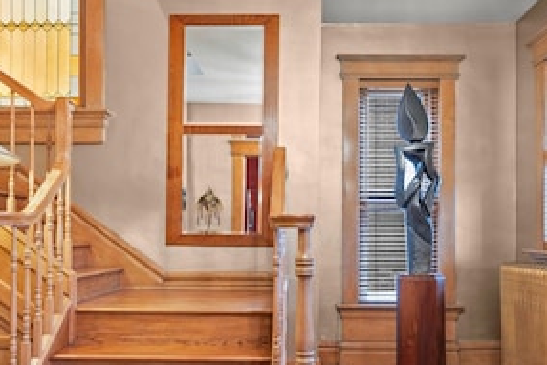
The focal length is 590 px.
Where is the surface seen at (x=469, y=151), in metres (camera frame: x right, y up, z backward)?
(1.60, 0.24, -4.82)

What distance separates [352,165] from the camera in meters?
4.79

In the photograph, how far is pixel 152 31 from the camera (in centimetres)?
452

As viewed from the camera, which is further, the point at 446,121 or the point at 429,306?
the point at 446,121

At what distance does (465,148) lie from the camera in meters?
4.82

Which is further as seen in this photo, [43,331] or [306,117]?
[306,117]

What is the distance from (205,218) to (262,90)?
105 centimetres

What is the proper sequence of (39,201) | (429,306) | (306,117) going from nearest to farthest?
(39,201), (429,306), (306,117)

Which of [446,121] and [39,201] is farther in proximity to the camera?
[446,121]

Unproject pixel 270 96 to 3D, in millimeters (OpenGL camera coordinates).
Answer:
(-20, 622, -4436)

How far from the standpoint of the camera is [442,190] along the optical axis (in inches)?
188

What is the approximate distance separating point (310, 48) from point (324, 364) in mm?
2426

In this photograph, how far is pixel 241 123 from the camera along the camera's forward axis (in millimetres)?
4379

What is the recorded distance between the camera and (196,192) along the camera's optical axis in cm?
451

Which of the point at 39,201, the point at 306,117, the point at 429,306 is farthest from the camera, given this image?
the point at 306,117

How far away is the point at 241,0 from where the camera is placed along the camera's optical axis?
4.52 m

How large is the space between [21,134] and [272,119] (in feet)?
6.07

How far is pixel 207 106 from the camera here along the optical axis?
15.1ft

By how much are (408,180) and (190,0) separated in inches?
82.8

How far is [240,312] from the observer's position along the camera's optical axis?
299 cm

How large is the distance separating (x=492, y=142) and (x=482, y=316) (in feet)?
4.65

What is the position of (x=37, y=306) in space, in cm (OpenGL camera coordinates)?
(-109, -58, -267)

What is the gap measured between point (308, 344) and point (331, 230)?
92.9 inches
